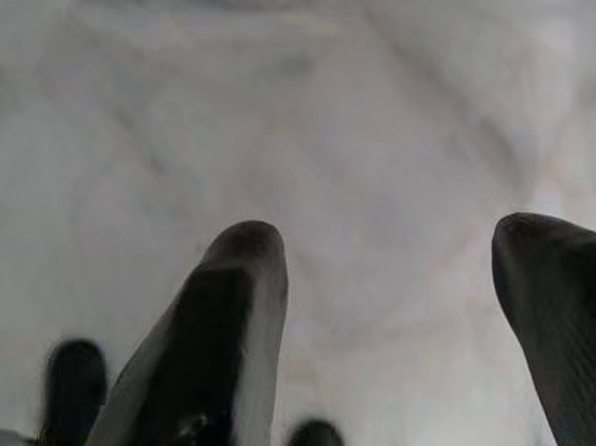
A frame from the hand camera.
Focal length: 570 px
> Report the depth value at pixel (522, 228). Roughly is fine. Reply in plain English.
About 95 millimetres.
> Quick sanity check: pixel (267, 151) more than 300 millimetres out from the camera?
Yes
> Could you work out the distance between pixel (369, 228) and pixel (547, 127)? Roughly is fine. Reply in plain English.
roughly 251 millimetres
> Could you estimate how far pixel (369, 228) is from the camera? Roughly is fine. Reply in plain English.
I'd estimate 663 millimetres.
